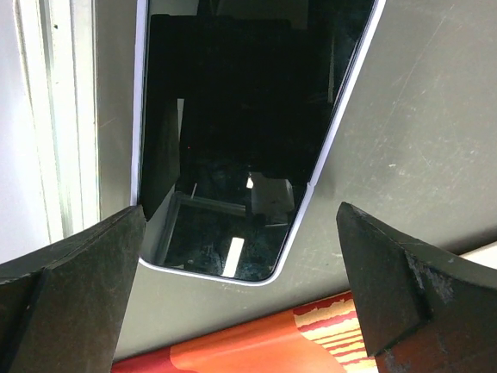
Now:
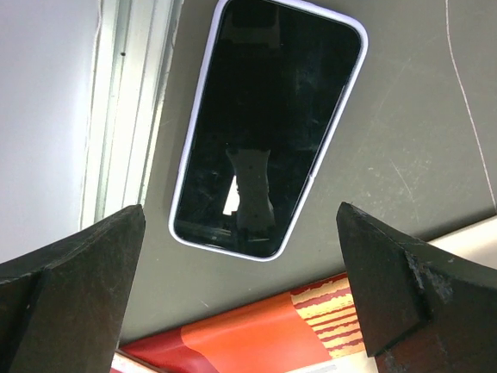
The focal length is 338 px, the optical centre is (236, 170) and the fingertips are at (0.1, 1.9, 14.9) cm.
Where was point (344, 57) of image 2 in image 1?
[352, 10]
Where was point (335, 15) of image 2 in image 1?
out of view
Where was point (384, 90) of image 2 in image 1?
[413, 56]
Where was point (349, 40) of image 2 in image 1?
out of view
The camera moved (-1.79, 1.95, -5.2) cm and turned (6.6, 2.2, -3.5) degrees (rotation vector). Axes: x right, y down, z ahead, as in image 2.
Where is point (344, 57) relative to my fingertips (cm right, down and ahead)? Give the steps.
In image 1: (352, 10)
Lens distortion: small
With the camera's turn undone = (352, 10) rotated by (-6.6, -2.2, 3.5) degrees = (341, 63)
Shift in y = 63 - 57 = 6 px, too small to triangulate
Depth by eye: about 16.2 cm
Right of the camera = (x - centre x) * depth / focal length = (344 - 236) * 16.2 / 338 = 5.2 cm
Down from the camera = (y - centre y) * depth / focal length = (57 - 170) * 16.2 / 338 = -5.4 cm
From the fingertips = (right, down, depth) - fingertips = (5.2, -5.4, 16.2) - (0.1, 1.9, 14.9) = (5.1, -7.3, 1.3) cm
Between the fingers? no
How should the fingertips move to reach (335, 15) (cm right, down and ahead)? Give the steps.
In image 1: out of view, so can't triangulate
Depth by eye: about 15.4 cm
Right of the camera = (x - centre x) * depth / focal length = (335 - 236) * 15.4 / 338 = 4.5 cm
Down from the camera = (y - centre y) * depth / focal length = (15 - 170) * 15.4 / 338 = -7.1 cm
From the fingertips = (right, down, depth) - fingertips = (4.5, -7.1, 15.4) - (0.1, 1.9, 14.9) = (4.4, -9.0, 0.5) cm
Between the fingers? no
